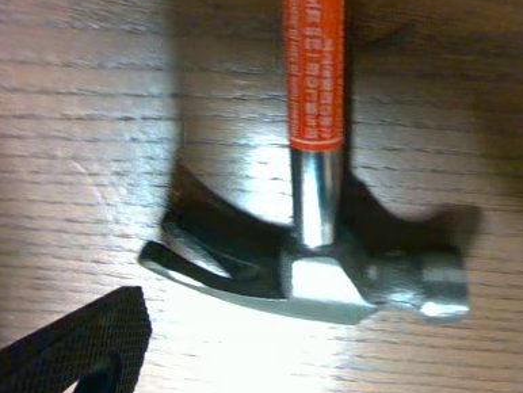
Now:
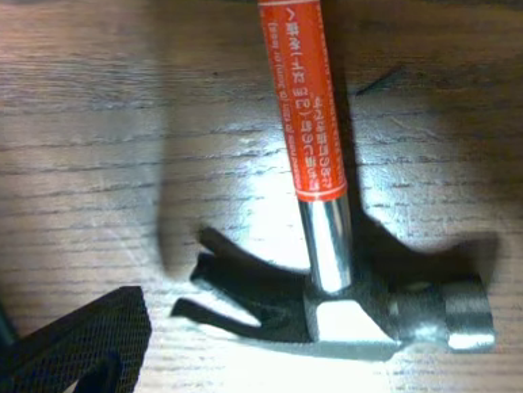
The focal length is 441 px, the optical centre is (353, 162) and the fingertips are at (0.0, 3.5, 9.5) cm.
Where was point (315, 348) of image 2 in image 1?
[284, 305]
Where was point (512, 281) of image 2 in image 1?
[487, 257]
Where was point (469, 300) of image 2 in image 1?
[446, 270]
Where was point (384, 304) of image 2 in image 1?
[363, 266]
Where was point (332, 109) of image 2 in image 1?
[341, 56]
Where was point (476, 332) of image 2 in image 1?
[450, 302]
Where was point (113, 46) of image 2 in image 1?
out of view
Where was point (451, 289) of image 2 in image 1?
[430, 258]
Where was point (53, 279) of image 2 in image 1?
[5, 212]
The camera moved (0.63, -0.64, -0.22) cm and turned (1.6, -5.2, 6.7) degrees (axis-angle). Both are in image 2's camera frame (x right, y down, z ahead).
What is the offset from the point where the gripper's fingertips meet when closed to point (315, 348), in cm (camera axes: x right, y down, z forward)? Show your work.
In image 1: (284, 305)
Lens distortion: small
Corrected for the turn = (284, 305) rotated by (-1.6, 5.2, -6.7) degrees = (342, 322)
Parallax in x = 342 - 315 = 27 px
Pixels from centre = 342 - 353 = -11 px
Depth = (focal length * move right - pixels from centre * move ahead) / parallax = (441 * 0.63 - (-11) * (-0.22)) / 27 = (277.83 - 2.42) / 27 = 275.41 / 27 = 10.2 cm
Right of the camera = (x - centre x) * depth / focal length = (315 - 353) * 10.2 / 441 = -0.9 cm
Down from the camera = (y - centre y) * depth / focal length = (348 - 162) * 10.2 / 441 = 4.3 cm
Offset = (right, down, depth) - fingertips = (-0.9, 4.3, 10.2) - (0.0, 3.5, 9.5) = (-0.9, 0.8, 0.7) cm
If I closed now, would that point be between the fingertips? maybe
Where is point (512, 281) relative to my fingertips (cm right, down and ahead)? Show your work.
In image 1: (487, 257)
Lens distortion: small
Corrected for the turn = (487, 257) rotated by (-1.6, 5.2, -6.7) degrees = (544, 254)
Parallax in x = 544 - 512 = 32 px
Pixels from centre = 544 - 353 = 191 px
Depth = (focal length * move right - pixels from centre * move ahead) / parallax = (441 * 0.63 - 191 * (-0.22)) / 32 = (277.83 - (-42.02)) / 32 = 319.85 / 32 = 10.0 cm
Right of the camera = (x - centre x) * depth / focal length = (512 - 353) * 10.0 / 441 = 3.6 cm
Down from the camera = (y - centre y) * depth / focal length = (281 - 162) * 10.0 / 441 = 2.7 cm
Offset = (right, down, depth) - fingertips = (3.6, 2.7, 10.0) - (0.0, 3.5, 9.5) = (3.6, -0.8, 0.5) cm
If I closed now, would that point be between the fingertips? maybe
